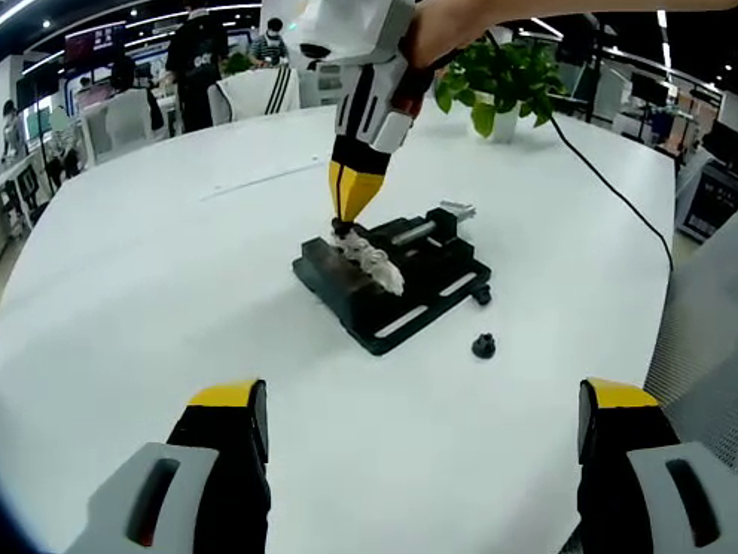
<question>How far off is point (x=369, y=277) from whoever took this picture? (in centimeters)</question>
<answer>23.3cm.</answer>
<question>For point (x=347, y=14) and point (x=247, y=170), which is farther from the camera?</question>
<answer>Point (x=247, y=170).</answer>
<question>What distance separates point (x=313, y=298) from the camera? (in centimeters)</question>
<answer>28.0cm.</answer>
